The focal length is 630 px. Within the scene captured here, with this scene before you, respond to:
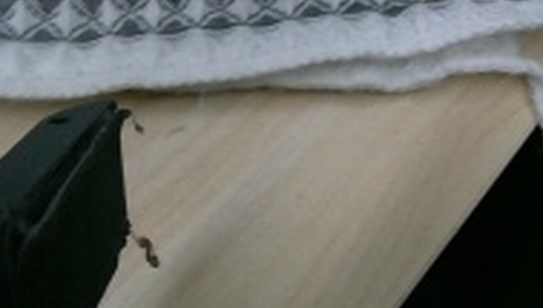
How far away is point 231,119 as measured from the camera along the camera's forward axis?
0.136m

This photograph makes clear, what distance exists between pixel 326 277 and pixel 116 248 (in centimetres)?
4.4

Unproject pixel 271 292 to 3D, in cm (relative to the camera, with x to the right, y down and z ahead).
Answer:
(0.0, 2.6, 12.1)

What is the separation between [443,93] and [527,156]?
0.023 meters

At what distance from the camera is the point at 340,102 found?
13.6 cm

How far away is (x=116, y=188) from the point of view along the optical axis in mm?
94

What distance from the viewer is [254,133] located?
134mm

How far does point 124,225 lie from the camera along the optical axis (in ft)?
0.325

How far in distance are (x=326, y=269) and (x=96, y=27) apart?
7.3 centimetres

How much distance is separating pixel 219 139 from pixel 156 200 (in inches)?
0.71

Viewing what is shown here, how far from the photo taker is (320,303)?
120 millimetres

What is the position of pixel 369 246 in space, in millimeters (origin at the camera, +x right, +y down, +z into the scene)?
(19, 18, 123)

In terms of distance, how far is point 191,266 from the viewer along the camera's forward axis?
0.124 metres

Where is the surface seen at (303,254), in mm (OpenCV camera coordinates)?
(6, 19, 123)

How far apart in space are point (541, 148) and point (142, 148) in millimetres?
86

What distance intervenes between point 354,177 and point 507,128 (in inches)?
1.36

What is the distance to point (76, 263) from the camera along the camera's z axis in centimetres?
8.0

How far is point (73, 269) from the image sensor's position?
0.260ft
